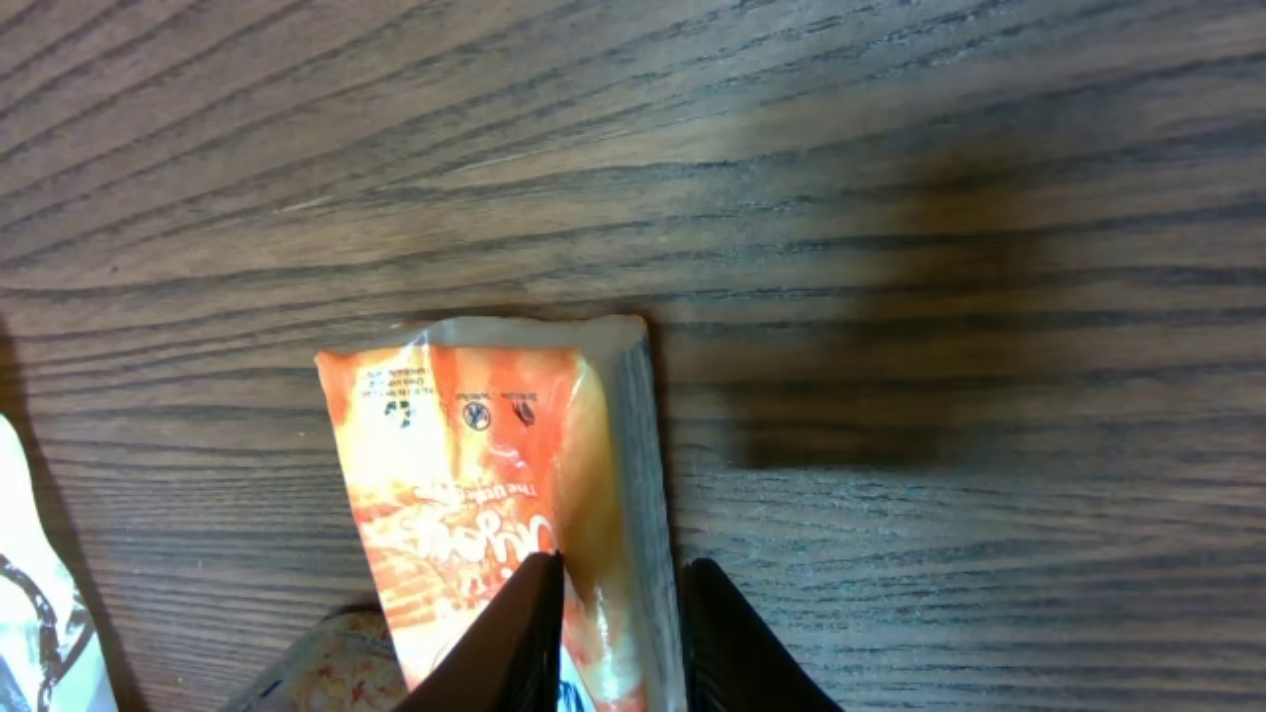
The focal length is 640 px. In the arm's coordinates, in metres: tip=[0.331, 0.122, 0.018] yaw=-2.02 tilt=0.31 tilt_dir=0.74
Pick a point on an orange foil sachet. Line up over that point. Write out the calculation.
Orange foil sachet: pixel (475, 493)
Going straight down, the gripper lands at: (634, 571)
Offset right in the picture: about -0.028 m
Offset up in the picture: about 0.008 m
Picture right, in the arm's axes = (cos(yaw), sin(yaw)) = (cos(-2.02), sin(-2.02)) = (-0.434, -0.901)
Picture up, in the arm's axes = (-sin(yaw), cos(yaw)) = (0.901, -0.434)
Move = offset right * picture right + offset up * picture up = -0.028 * (-0.434, -0.901) + 0.008 * (0.901, -0.434) = (0.019, 0.022) m
Goal = tip + move = (0.331, 0.122) + (0.019, 0.022) = (0.350, 0.144) m
Distance to move = sqrt(0.019^2 + 0.022^2) = 0.029 m
Lined up to begin with (within 0.02 m)? 0.029 >= 0.02, so no
